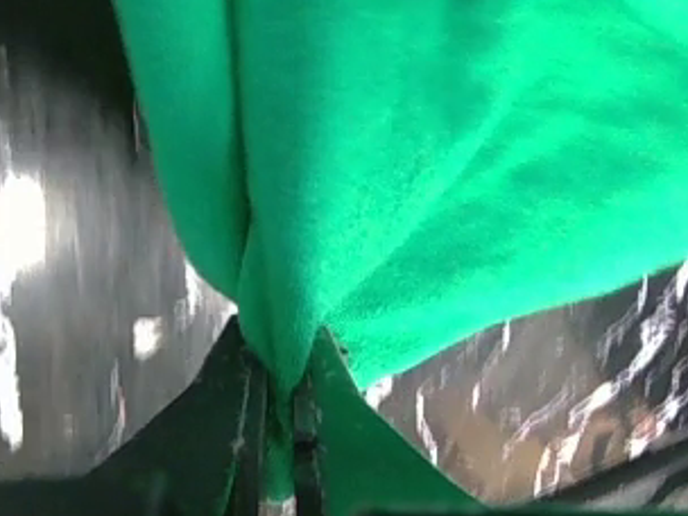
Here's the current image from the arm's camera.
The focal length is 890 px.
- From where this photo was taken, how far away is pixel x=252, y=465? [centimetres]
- About 8.6 cm from the camera.
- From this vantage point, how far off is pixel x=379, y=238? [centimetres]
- Roughly 14.2 cm from the viewpoint.
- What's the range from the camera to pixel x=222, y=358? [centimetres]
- Looks like 12.1 cm.
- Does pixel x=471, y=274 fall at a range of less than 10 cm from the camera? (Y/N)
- N.
